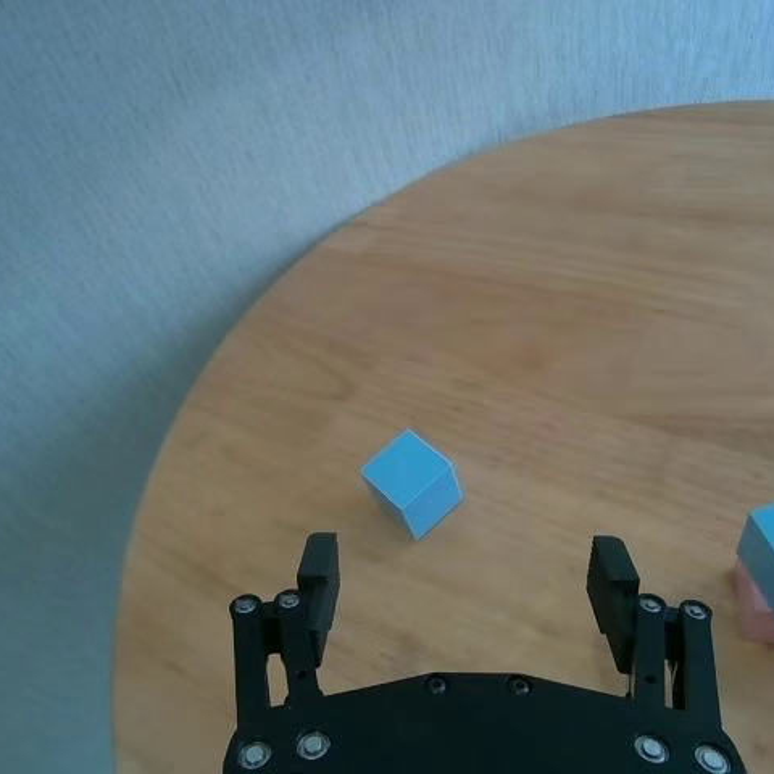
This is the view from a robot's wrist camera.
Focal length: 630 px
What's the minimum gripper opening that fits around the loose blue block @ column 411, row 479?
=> 4.2 centimetres
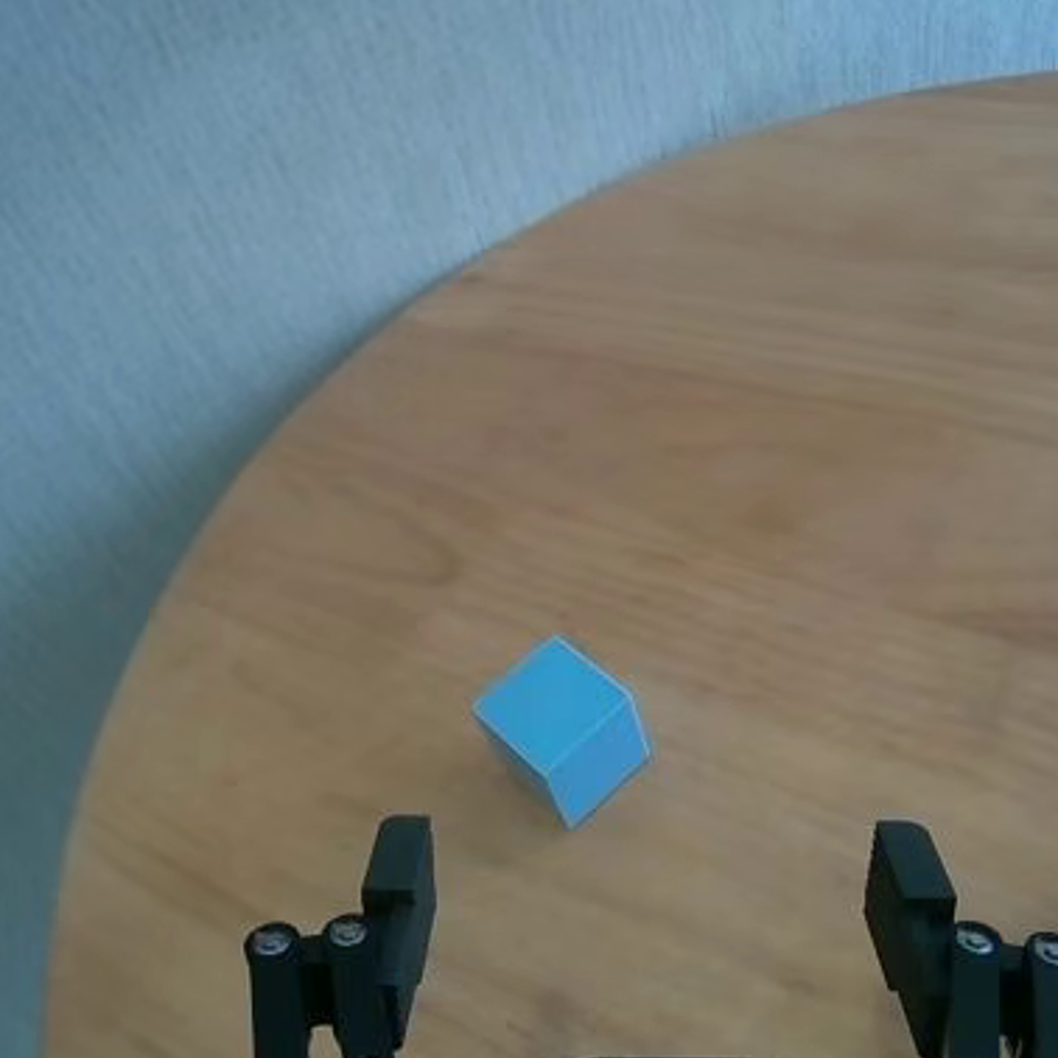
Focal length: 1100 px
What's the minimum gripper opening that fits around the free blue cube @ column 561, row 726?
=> 4.2 centimetres
